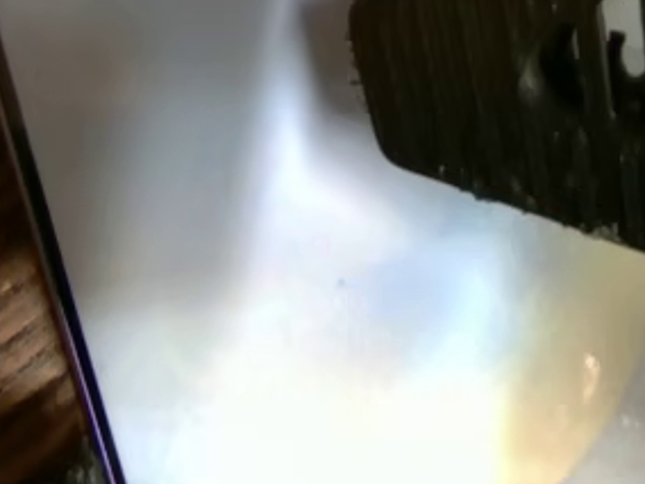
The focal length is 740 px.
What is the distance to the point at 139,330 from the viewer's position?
0.326ft

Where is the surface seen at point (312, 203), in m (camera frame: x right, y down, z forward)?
(-0.001, -0.005, 0.102)

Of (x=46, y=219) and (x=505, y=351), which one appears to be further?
(x=505, y=351)

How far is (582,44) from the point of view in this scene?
0.195 ft

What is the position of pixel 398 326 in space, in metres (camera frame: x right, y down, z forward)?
(0.012, 0.013, 0.114)

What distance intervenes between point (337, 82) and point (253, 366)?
4.1 cm

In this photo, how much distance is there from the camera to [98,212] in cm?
9.2

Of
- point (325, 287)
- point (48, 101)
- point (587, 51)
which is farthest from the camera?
point (325, 287)

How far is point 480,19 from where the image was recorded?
65mm

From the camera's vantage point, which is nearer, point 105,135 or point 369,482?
point 105,135

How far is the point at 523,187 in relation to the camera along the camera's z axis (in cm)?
7.1

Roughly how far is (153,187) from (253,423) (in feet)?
0.13

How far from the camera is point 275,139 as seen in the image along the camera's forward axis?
0.10 m

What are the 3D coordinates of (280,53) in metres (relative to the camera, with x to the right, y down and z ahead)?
(-0.005, -0.023, 0.093)

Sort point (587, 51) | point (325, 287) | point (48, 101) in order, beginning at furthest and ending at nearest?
point (325, 287) > point (48, 101) > point (587, 51)

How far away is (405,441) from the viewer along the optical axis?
0.405 ft

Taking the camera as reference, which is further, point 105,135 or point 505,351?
point 505,351

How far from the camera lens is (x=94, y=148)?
9.0 centimetres

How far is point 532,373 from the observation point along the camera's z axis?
0.13 meters

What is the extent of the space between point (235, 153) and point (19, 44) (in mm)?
25
